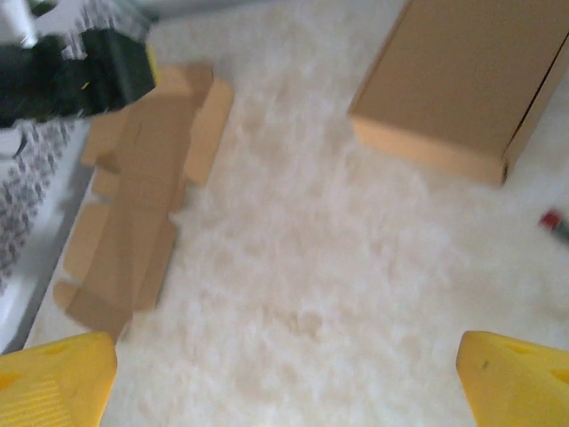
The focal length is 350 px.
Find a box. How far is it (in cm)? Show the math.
Location: (465, 75)
Edges: (391, 32), (542, 112)
Apparent span = √((542 - 391)² + (112 - 32)²) = 171 px
Real span ≈ 15.7 cm
Depth = focal length × real span / apparent span = 350 × 15.7 / 171 = 32.1 cm
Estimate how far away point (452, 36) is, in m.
0.317
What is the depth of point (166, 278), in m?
0.489
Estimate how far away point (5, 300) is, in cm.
64.4
